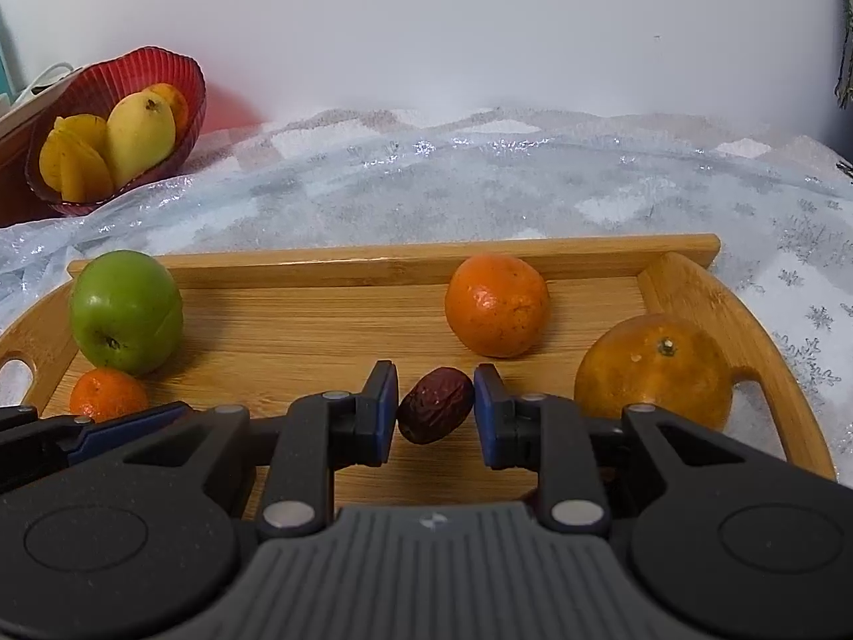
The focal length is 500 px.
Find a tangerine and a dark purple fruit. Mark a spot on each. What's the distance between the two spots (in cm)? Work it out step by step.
Tangerine: at (498, 304), depth ≈ 18.0 cm
Dark purple fruit: at (439, 403), depth ≈ 12.5 cm
Difference across the image ≈ 3.0 cm
Depth difference = 18.0 − 12.5 = 5.5 cm
Distance = √(difference across the image² + depth difference²) = √(3.0² + 5.5²) = 6.3 cm
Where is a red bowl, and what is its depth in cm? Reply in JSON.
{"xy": [103, 83], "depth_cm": 45.9}
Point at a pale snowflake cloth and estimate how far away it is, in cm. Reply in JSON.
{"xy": [840, 340], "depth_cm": 18.1}
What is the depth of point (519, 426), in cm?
9.8
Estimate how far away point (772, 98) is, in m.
0.45
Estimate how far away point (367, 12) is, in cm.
47.3
